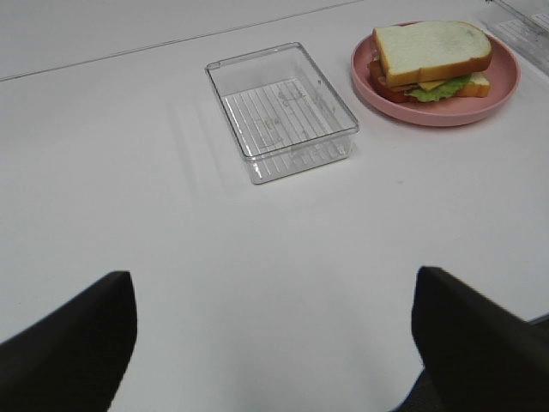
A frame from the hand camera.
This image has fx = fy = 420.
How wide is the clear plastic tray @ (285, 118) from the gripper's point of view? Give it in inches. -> 5.3 inches
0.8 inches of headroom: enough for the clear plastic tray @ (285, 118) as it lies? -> No
